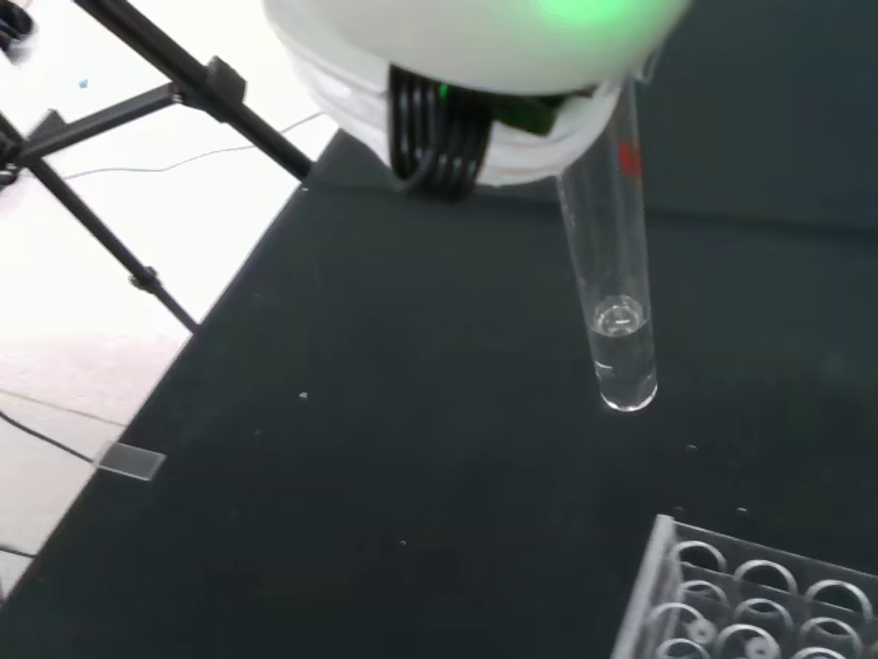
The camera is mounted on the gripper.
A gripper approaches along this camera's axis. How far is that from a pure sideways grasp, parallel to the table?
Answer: 48 degrees
